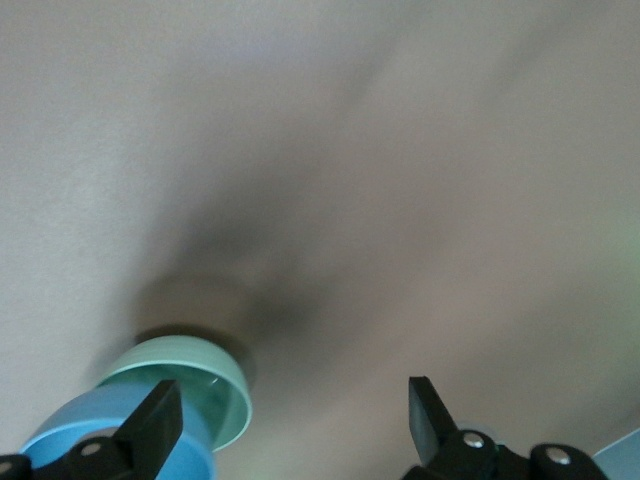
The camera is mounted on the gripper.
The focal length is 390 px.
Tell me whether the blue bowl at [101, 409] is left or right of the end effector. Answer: Left
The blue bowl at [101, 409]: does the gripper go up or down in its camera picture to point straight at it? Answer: Down
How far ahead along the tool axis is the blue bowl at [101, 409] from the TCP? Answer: ~6.9 centimeters
